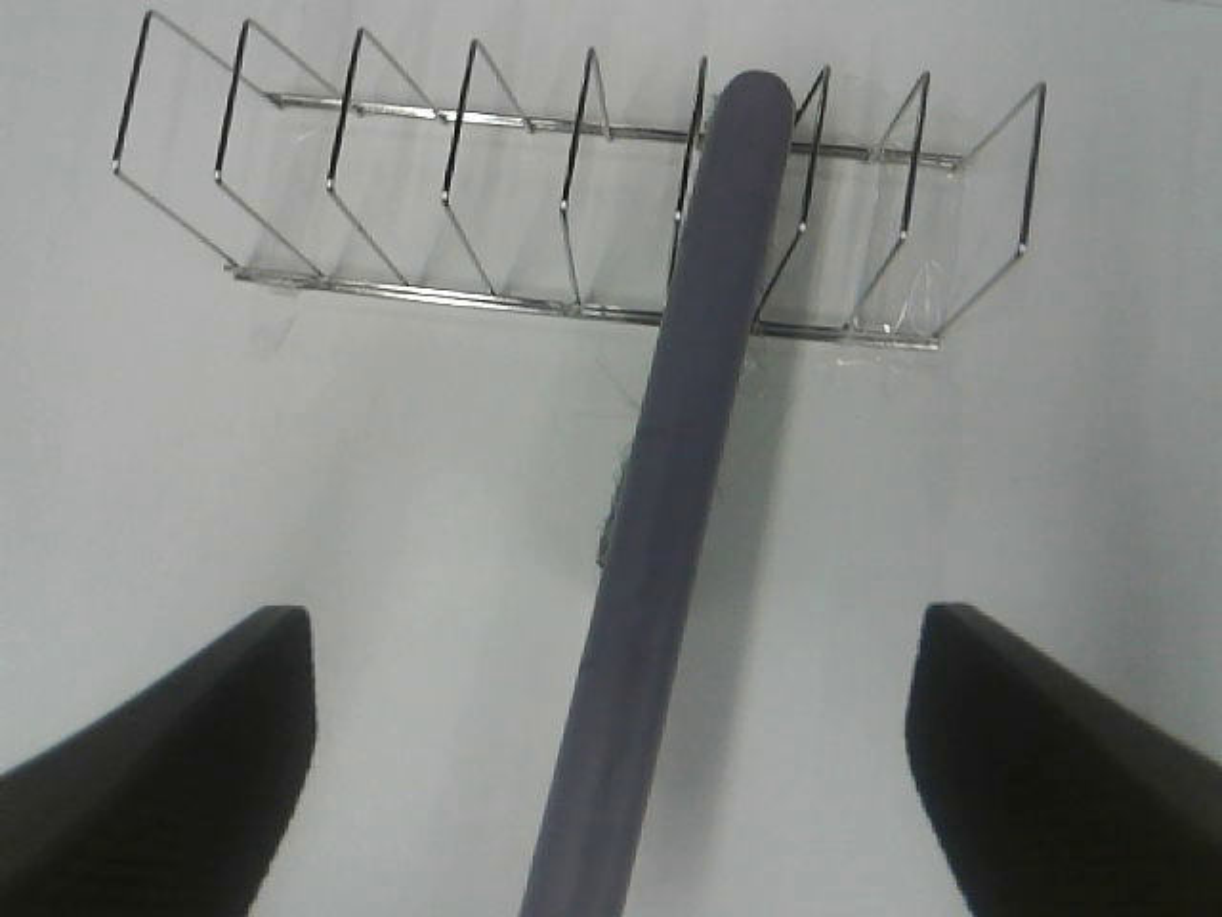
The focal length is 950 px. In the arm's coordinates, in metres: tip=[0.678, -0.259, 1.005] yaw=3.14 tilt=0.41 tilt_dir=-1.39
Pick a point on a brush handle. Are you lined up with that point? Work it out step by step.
Brush handle: pixel (676, 478)
Going straight down, the gripper lands at: (640, 553)
Offset right in the image ≈ 0.011 m
Offset up in the image ≈ 0.021 m
Image right, in the arm's axes = (cos(yaw), sin(yaw)) = (cos(3.14), sin(3.14)) = (-1.000, 0.002)
Image up, in the arm's axes = (-sin(yaw), cos(yaw)) = (-0.002, -1.000)
Move = offset right × image right + offset up × image up = 0.011 × (-1.000, 0.002) + 0.021 × (-0.002, -1.000) = (-0.011, -0.021) m
New position = tip + move = (0.678, -0.259) + (-0.011, -0.021) = (0.667, -0.280) m
Distance to move = √((-0.011)² + (-0.021)²) = 0.024 m
Lined up (within 0.02 m)? 0.024 ≥ 0.02, so no
